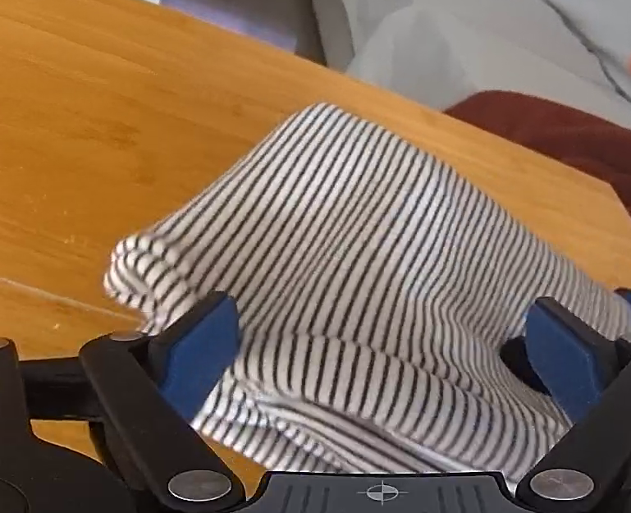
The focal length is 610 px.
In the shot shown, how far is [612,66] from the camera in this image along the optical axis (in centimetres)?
133.7

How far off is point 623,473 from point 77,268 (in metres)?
0.209

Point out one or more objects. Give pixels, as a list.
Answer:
- grey sofa (542, 11)
- folded black-and-white striped garment (362, 266)

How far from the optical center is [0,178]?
23.6 cm

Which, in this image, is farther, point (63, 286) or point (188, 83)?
point (188, 83)

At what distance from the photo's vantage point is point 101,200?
0.843 feet

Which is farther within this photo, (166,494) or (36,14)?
(36,14)

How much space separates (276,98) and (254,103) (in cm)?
2.0

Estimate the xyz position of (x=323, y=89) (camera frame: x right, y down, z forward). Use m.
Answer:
(0.005, -0.116, 0.419)

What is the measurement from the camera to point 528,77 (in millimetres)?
972

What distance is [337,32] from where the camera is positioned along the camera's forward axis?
1512 millimetres

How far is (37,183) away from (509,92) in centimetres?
71.3

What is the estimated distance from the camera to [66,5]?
346mm

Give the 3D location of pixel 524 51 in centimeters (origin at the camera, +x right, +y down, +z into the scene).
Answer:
(40.0, -38.9, 108.6)

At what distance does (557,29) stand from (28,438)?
1.573 metres

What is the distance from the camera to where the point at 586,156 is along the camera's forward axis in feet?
2.216

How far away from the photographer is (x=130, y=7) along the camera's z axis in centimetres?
37.9

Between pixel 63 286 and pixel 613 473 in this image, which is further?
pixel 63 286
